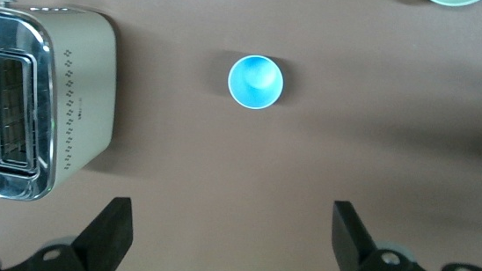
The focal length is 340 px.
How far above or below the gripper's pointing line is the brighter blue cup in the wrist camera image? 4.1 centimetres up.
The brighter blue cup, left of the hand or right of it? Right.
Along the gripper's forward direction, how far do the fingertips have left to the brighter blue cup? Roughly 40.0 centimetres.
